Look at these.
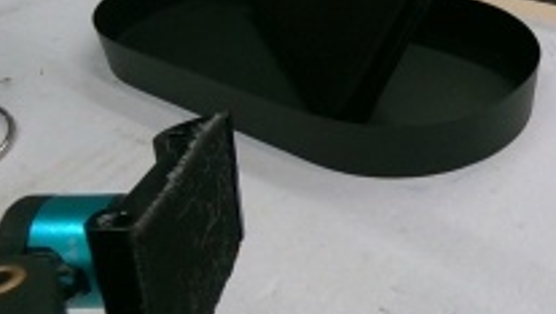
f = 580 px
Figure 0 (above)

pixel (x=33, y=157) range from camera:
33 cm
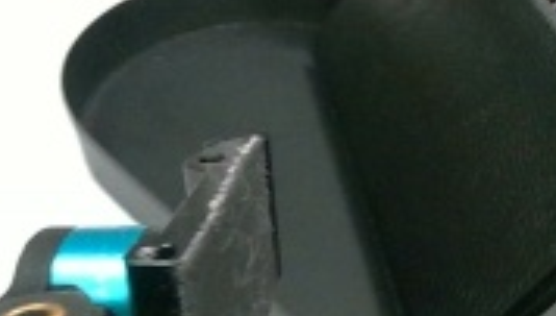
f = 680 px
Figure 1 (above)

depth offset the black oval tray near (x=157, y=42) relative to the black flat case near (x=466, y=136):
14 cm
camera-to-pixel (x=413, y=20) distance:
26 cm
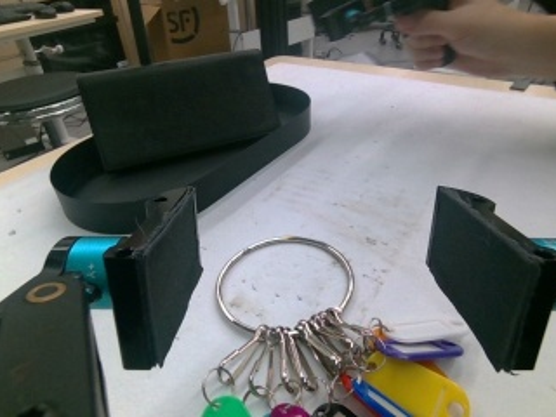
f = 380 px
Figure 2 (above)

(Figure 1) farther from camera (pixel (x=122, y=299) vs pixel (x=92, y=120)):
pixel (x=92, y=120)
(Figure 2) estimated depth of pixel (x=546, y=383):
18 cm
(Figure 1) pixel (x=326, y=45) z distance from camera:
32 cm
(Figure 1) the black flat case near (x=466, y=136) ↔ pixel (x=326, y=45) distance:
12 cm
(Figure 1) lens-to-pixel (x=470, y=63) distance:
22 cm
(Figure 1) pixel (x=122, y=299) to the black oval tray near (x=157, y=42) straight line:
27 cm
